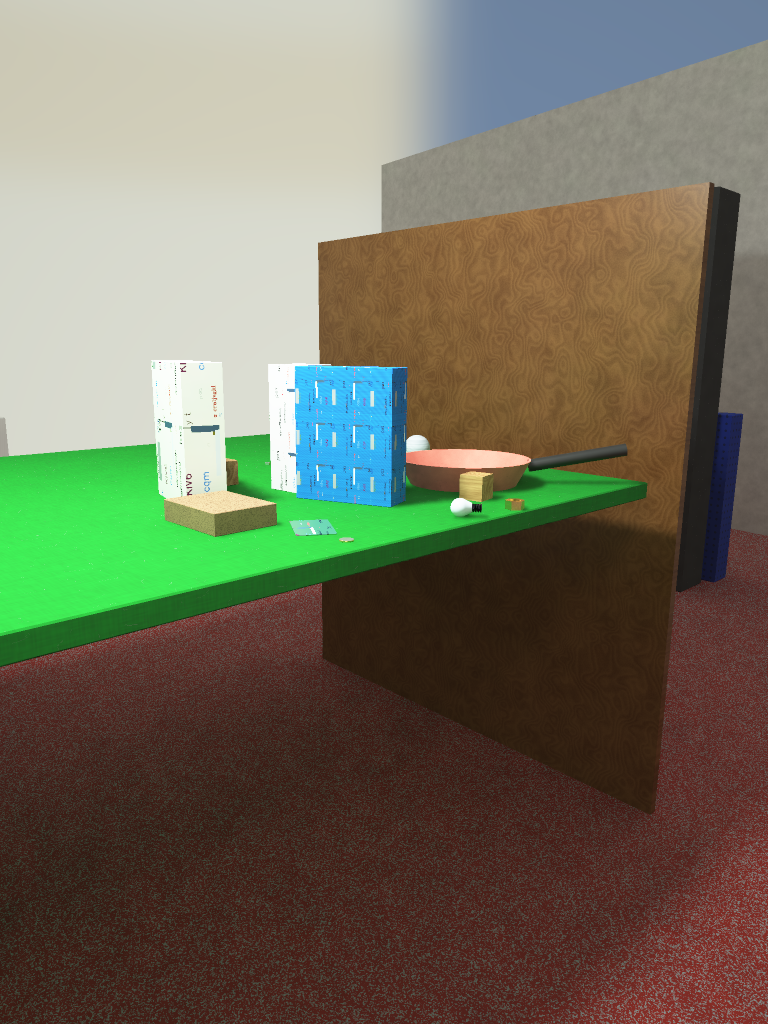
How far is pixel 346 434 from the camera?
1.14 m

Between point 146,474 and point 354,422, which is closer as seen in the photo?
point 354,422

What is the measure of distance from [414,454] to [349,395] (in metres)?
0.32

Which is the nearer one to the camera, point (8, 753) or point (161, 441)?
point (161, 441)

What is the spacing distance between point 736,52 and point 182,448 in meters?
4.18

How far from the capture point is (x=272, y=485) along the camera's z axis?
1274 mm

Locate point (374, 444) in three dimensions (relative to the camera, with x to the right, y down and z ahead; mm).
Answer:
(-14, -102, 1122)

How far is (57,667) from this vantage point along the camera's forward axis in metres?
2.31

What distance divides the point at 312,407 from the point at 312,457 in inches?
3.08

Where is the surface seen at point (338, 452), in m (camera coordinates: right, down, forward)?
(-0.070, -0.092, 1.151)

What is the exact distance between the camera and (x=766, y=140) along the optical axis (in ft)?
12.43

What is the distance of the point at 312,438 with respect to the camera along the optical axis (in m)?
1.17

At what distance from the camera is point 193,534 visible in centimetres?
96.0

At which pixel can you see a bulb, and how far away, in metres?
(464,507), 1.057 metres

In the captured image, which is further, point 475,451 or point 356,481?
point 475,451

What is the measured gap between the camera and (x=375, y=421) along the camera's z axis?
1114mm

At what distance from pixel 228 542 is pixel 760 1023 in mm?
1055

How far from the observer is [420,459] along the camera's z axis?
1.42 m
